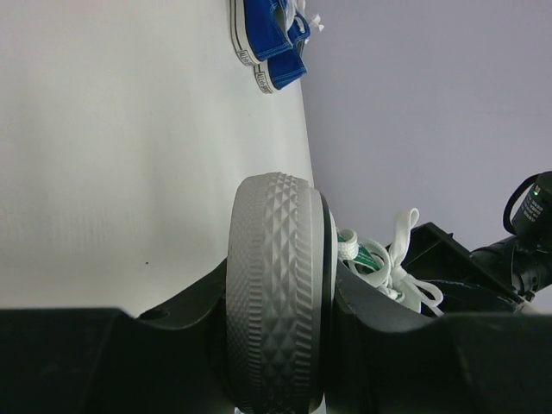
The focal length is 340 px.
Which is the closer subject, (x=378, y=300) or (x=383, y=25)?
(x=378, y=300)

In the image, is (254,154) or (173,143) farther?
(254,154)

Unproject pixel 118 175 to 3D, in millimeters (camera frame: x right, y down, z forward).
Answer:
(-134, -26, 277)

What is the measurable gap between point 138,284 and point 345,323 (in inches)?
10.22

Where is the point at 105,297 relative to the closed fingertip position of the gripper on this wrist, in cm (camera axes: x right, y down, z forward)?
(-13.3, 4.9, 10.4)

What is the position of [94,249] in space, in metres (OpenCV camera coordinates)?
(-0.139, 0.031, 0.249)

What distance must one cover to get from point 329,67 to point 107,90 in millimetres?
628

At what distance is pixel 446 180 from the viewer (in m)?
0.71

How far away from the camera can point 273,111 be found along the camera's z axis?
0.60 metres

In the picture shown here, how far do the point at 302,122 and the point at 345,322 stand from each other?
27.88 inches

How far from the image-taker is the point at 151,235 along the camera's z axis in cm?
30.3

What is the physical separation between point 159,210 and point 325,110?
587 millimetres

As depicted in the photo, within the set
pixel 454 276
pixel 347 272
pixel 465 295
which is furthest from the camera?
pixel 454 276

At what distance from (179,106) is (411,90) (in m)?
0.56

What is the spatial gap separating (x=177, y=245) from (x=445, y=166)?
604mm

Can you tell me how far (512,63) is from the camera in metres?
0.66

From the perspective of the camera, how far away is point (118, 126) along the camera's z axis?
0.926ft

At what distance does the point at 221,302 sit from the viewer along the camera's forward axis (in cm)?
8.4

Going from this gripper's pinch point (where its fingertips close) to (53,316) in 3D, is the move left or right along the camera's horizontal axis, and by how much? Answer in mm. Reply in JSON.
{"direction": "left", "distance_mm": 24}

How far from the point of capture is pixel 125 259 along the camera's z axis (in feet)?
0.90

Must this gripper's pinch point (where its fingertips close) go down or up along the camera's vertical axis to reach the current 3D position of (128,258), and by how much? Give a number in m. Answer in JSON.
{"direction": "down", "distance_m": 0.023}

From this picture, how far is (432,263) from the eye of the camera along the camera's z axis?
0.29 meters

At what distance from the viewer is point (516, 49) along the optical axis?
0.66 m

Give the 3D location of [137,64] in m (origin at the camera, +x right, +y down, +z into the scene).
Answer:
(-0.133, -0.133, 0.310)

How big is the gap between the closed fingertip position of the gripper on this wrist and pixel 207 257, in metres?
0.24

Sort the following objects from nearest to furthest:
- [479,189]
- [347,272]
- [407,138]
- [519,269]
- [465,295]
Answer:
[347,272] → [465,295] → [519,269] → [479,189] → [407,138]
